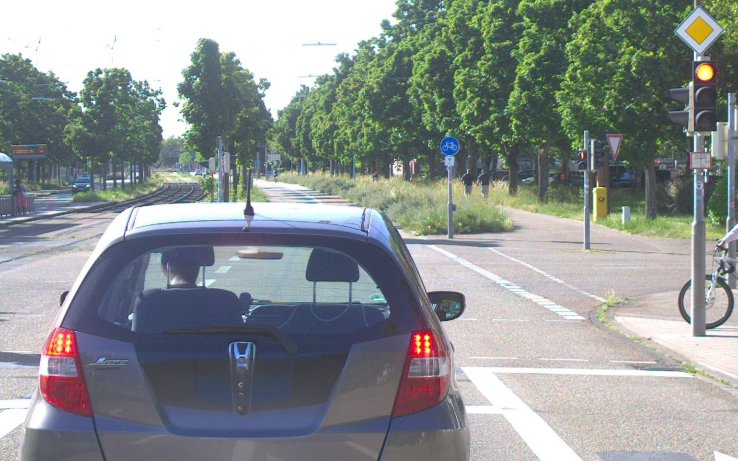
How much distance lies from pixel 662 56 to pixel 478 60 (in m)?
26.1

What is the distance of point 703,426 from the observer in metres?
11.8

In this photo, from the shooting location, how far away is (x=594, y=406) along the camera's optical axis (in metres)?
12.8

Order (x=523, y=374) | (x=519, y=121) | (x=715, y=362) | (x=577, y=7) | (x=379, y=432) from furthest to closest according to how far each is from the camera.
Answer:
(x=519, y=121) → (x=577, y=7) → (x=715, y=362) → (x=523, y=374) → (x=379, y=432)

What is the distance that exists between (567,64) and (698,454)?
55.7 metres

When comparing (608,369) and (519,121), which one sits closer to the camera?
(608,369)

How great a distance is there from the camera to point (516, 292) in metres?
27.6

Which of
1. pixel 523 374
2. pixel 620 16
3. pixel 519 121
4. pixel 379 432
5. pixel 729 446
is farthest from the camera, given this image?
pixel 519 121

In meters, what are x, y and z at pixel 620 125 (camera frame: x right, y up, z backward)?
(8.35, 3.47, -54.57)

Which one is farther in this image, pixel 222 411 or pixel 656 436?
pixel 656 436

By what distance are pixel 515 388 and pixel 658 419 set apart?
1956 millimetres

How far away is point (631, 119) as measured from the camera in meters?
54.6

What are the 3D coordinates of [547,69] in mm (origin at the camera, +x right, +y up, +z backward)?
(7129, 6371, -65570)

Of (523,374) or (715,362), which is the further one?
(715,362)

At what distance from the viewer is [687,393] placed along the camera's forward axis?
13774 mm

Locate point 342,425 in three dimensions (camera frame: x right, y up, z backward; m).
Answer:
(-0.09, -0.68, -5.73)

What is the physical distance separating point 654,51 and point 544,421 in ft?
135

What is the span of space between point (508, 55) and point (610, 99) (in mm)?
20628

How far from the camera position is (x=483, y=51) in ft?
255

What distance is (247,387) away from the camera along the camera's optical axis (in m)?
5.75

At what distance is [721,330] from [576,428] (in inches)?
331

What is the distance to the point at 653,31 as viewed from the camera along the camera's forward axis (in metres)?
55.1

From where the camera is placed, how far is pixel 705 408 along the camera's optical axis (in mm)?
12884
